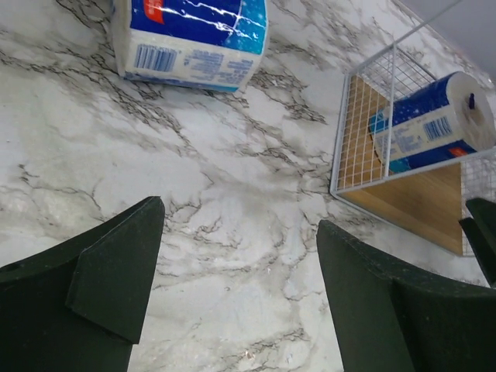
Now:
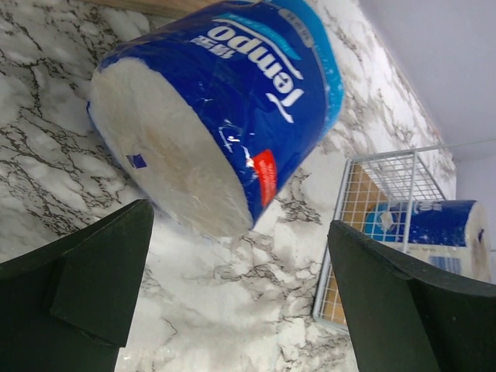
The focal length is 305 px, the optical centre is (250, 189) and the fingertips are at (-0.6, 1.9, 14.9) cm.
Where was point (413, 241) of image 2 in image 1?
[408, 118]
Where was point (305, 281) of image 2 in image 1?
[319, 166]
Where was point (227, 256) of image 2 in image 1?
[244, 138]
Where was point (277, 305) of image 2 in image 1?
[294, 180]
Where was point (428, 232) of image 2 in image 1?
[418, 106]
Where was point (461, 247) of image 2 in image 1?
[445, 106]
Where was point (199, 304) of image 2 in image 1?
[227, 167]
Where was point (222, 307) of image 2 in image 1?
[246, 172]
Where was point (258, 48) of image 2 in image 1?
out of view
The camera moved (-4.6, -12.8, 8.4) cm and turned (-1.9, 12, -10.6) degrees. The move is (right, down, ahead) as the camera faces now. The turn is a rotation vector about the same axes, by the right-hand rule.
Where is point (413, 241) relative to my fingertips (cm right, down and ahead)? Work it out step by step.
In image 1: (408, 118)
Lens distortion: small
With the camera's turn undone = (408, 118) rotated by (1.9, -12, 10.6) degrees = (345, 136)
Disparity in y = 136 - 241 = -105 px
Pixels from centre = 136 - 189 = -53 px
Depth = (focal length × move down - pixels from centre × move ahead) / disparity = (305 × (-12.8) - (-53) × 8.4) / (-105) = (-3904 - (-445.2)) / (-105) = -3458.8 / (-105) = 32.9 cm
Right of the camera ≈ 17.8 cm
Down from the camera ≈ 5.7 cm
From the fingertips = (right, down, depth) - fingertips = (17.8, 5.7, 32.9) - (-0.6, 1.9, 14.9) = (18.4, 3.8, 18.0) cm
Between the fingers? no
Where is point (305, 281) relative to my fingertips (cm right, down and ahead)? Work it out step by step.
In image 1: (319, 166)
Lens distortion: small
With the camera's turn undone = (319, 166) rotated by (1.9, -12, 10.6) degrees = (258, 164)
Disparity in y = 164 - 281 = -117 px
Pixels from centre = 164 - 189 = -25 px
Depth = (focal length × move down - pixels from centre × move ahead) / disparity = (305 × (-12.8) - (-25) × 8.4) / (-117) = (-3904 - (-210)) / (-117) = -3694 / (-117) = 31.6 cm
Right of the camera ≈ 5.8 cm
Down from the camera ≈ 9.6 cm
From the fingertips = (right, down, depth) - fingertips = (5.8, 9.6, 31.6) - (-0.6, 1.9, 14.9) = (6.4, 7.7, 16.7) cm
Between the fingers? no
